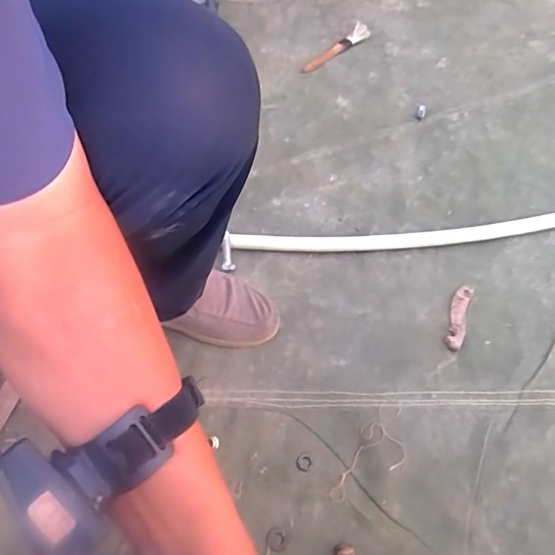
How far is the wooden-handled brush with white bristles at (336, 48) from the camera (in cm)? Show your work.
Endpoints: (304, 72), (364, 24)
Real size ≈ 14.9 cm
Apparent size = √((364 - 304)² + (72 - 24)²) = 77 px
Focal length ≈ 500 px
Distance = focal length · real size / apparent size = 500 · 14.9 / 77 = 96.8 cm
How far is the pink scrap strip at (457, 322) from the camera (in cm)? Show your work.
Endpoints: (465, 285), (452, 351)
Real size ≈ 9.2 cm
Apparent size = √((465 - 452)² + (351 - 285)²) = 67 px
Distance = focal length · real size / apparent size = 500 · 9.2 / 67 = 68.7 cm
